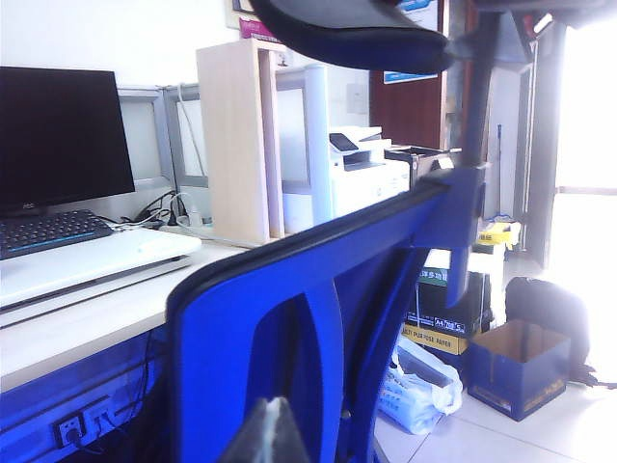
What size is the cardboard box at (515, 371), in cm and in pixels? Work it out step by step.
Real size ~ 33.8 cm
Opposite edges: (502, 412), (531, 324)
Apparent size = sqrt((531 - 502)**2 + (412 - 324)**2) = 93 px
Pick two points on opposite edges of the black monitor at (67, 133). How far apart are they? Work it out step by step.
Real size ~ 30.2 cm
Opposite edges: (67, 70), (67, 202)
Apparent size = 202 - 70 = 132 px
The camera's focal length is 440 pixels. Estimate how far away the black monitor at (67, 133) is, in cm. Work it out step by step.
Depth = focal length * real size / apparent size = 440 * 30.2 / 132 = 100.7 cm
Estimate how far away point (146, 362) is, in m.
1.361
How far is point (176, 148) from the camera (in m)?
1.291
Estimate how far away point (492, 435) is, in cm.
138.6
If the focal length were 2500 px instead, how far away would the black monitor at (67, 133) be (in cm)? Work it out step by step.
Depth = focal length * real size / apparent size = 2500 * 30.2 / 132 = 572.0 cm
